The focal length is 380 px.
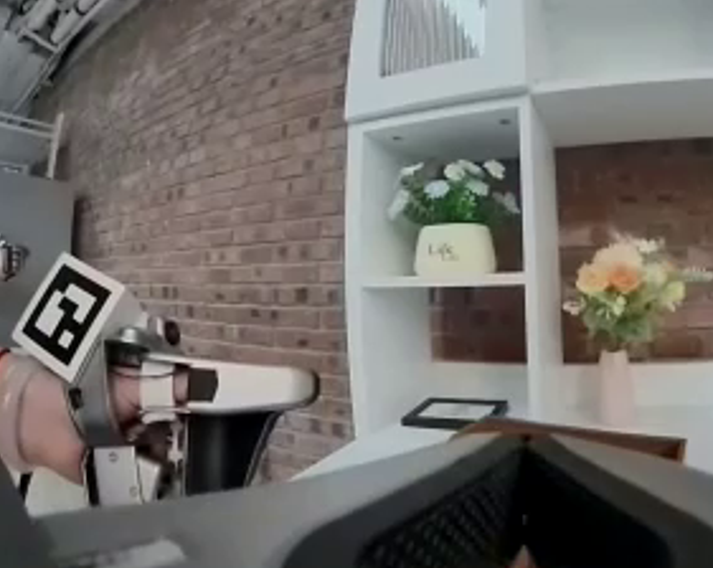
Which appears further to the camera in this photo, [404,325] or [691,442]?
[404,325]

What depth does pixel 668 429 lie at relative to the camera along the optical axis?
1.409 ft

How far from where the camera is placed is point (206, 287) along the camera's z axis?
1358mm

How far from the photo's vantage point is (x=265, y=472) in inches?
49.05

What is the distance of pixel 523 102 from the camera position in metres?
0.44

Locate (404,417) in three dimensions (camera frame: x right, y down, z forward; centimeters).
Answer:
(6.9, 21.8, 62.8)

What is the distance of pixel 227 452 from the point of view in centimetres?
26.7

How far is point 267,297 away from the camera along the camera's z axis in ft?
3.88

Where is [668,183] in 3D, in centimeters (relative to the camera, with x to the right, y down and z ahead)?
(58.0, -19.0, 54.3)

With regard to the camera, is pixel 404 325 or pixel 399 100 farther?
pixel 404 325

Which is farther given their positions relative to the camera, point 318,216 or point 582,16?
point 318,216

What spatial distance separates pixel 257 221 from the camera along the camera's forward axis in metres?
1.20

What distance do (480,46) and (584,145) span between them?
13.55 inches

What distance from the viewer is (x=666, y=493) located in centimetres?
5.8

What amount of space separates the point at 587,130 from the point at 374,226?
0.40 meters

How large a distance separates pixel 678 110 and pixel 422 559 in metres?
0.63

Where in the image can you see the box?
(622, 439)

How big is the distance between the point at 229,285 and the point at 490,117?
3.314ft
